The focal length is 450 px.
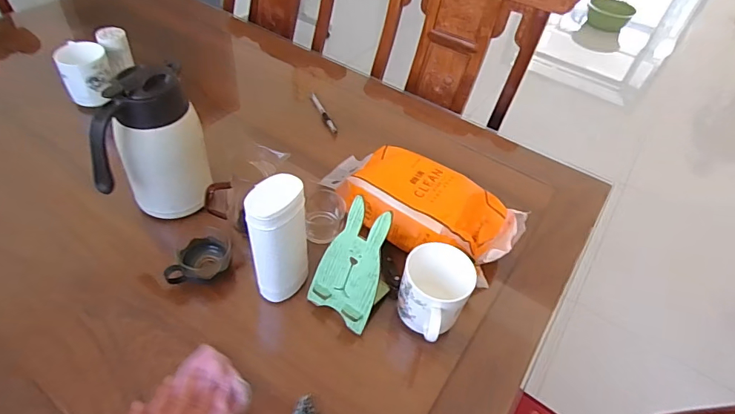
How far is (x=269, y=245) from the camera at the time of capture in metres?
0.58

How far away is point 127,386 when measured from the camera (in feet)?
1.77

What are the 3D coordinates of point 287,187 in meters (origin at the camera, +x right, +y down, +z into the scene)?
(-0.100, -0.025, 0.550)

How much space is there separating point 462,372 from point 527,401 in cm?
44.5

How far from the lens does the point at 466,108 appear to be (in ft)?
4.10

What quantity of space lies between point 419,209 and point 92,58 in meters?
0.68

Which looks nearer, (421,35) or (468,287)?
(468,287)

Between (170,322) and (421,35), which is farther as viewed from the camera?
(421,35)

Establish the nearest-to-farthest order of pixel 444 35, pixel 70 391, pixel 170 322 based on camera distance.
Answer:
pixel 70 391, pixel 170 322, pixel 444 35

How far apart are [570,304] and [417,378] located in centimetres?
123.3

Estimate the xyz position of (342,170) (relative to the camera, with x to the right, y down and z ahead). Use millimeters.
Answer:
(-48, -69, 834)

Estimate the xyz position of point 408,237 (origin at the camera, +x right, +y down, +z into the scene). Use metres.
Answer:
(0.061, 0.045, 0.687)

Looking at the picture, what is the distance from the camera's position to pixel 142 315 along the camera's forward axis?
0.62 meters

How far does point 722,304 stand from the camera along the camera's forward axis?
2.13 meters

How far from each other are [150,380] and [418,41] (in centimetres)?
105.2

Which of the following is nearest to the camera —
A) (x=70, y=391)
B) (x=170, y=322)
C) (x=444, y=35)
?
(x=70, y=391)

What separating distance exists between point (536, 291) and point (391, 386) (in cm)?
27.0

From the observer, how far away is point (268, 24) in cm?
144.9

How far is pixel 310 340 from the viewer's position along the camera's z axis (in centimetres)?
64.2

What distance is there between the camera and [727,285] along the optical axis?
213.7 cm

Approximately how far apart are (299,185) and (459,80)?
816 millimetres

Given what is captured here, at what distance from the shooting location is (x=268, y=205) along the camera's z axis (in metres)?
0.53
